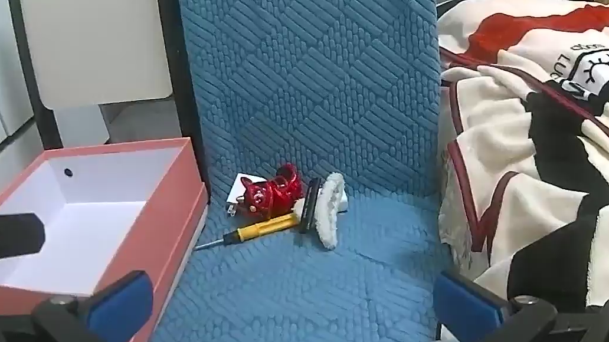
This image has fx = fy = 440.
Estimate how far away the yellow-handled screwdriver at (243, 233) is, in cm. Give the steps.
Actual size: about 15.8 cm
Endpoints: (194, 249), (299, 217)
Apparent size = sqrt((299 - 194)^2 + (249 - 217)^2) = 110 px
Distance from the camera = focal length * actual size / apparent size = 440 * 15.8 / 110 = 63.2 cm
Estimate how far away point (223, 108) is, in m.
0.648
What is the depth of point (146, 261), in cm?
50.1
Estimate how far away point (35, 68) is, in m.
0.685
